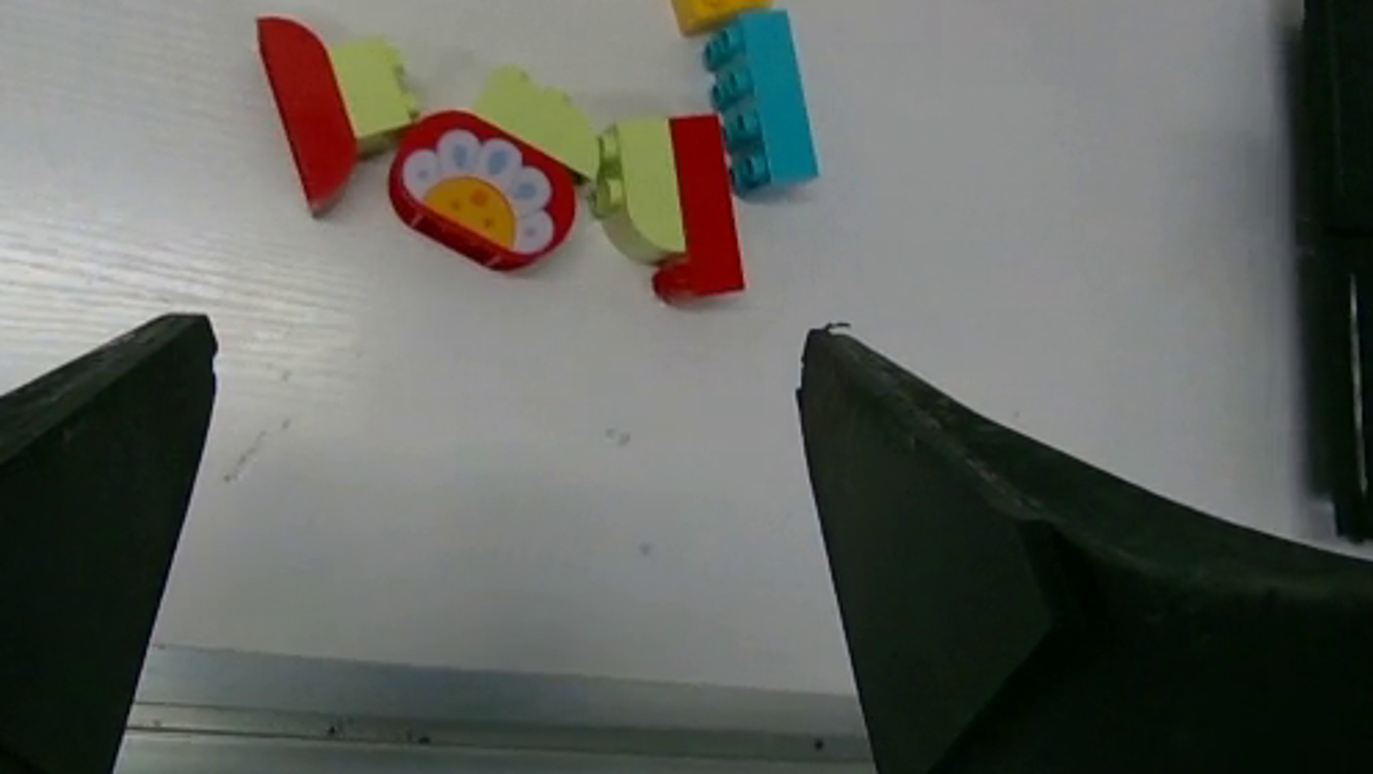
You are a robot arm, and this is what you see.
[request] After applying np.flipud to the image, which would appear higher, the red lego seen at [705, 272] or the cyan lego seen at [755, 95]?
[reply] the red lego
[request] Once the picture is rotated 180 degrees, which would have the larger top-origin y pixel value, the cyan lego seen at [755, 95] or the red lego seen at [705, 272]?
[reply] the cyan lego
